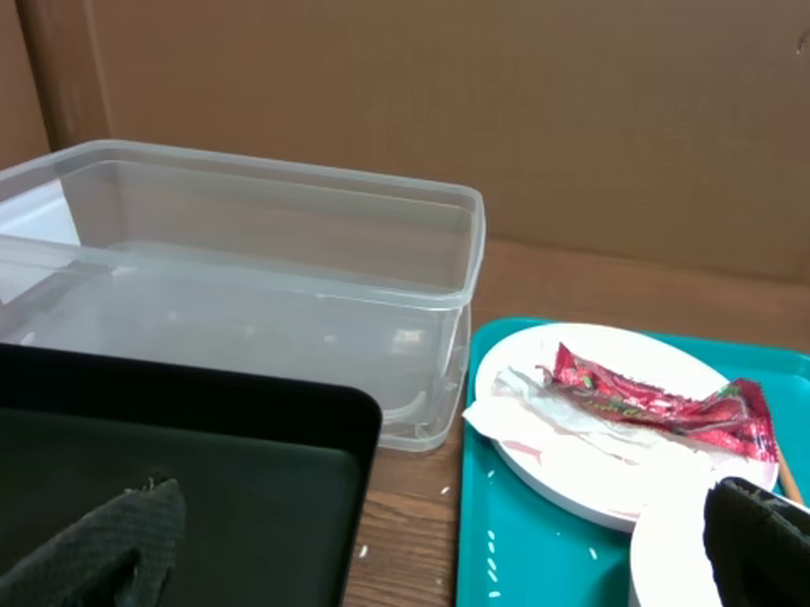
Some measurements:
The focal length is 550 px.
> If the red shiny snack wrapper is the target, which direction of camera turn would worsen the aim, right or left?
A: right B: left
B: left
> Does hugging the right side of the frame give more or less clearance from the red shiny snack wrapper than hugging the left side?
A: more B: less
B: less
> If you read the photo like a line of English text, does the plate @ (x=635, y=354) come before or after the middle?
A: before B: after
B: after
